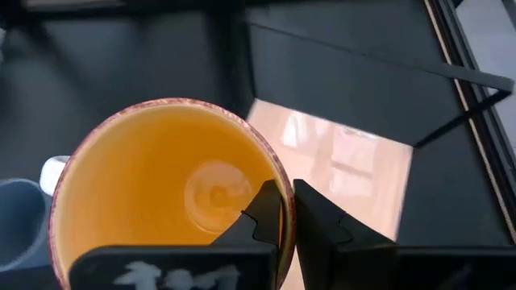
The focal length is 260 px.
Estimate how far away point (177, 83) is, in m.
0.393
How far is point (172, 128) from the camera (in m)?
0.108
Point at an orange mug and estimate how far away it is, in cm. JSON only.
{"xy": [169, 168], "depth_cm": 12.9}
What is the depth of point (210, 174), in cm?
14.1
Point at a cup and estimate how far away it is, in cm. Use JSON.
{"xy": [26, 202], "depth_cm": 28.5}
